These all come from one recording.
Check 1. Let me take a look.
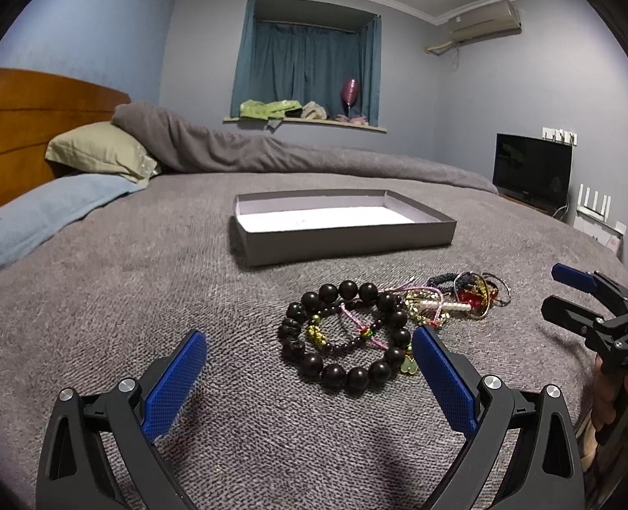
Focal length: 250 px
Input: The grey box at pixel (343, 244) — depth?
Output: Approximately 27.3 cm.
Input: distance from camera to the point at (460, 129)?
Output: Estimated at 208.6 cm.
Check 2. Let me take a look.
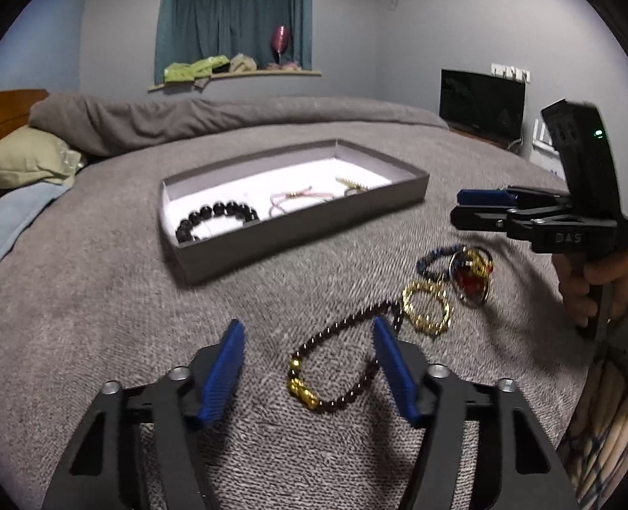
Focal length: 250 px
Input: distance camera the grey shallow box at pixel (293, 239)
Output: The grey shallow box at pixel (293, 239) sits about 20.9 cm away.
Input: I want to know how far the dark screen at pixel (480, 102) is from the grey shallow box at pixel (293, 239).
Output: It comes to 191.5 cm.
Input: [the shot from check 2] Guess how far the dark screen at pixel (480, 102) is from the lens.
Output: 126.0 cm.
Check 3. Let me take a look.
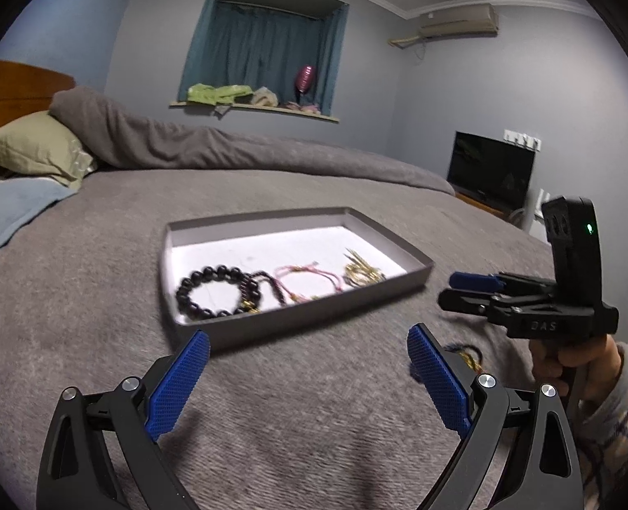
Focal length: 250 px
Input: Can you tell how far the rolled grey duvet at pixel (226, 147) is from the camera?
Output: 81.0 cm from the camera.
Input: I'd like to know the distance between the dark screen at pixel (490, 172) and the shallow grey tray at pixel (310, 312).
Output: It comes to 189.1 cm.
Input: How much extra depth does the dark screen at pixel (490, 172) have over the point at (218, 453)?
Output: 134.1 cm.
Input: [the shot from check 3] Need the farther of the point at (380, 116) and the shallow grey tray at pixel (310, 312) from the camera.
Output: My answer is the point at (380, 116).
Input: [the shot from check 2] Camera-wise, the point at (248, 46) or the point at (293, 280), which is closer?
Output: It looks like the point at (293, 280) is nearer.
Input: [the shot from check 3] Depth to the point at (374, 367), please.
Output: The depth is 18.0 cm.
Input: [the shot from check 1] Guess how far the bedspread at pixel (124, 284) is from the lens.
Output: Somewhere near 18.9 cm.
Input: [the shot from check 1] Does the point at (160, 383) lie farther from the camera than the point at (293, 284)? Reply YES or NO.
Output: NO
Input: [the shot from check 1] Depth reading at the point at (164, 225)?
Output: The camera is 35.2 cm from the point at (164, 225).
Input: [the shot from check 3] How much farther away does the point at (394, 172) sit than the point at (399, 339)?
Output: The gap is 83.7 cm.
